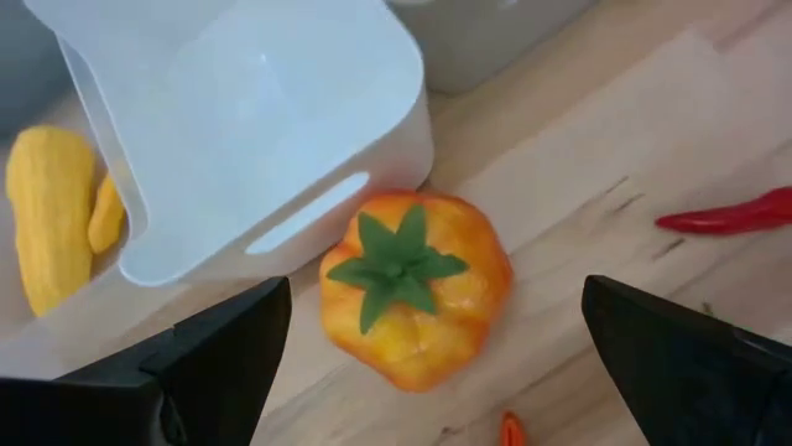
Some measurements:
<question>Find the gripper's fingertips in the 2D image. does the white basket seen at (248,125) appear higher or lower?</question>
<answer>Higher.</answer>
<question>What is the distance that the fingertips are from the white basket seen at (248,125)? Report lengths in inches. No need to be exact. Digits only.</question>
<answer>7</answer>
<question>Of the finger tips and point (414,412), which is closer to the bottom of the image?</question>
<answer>Point (414,412).</answer>
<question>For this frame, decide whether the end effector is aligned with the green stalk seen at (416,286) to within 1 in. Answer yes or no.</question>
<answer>Yes.</answer>
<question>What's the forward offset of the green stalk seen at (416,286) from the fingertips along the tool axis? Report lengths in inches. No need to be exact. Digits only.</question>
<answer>1</answer>
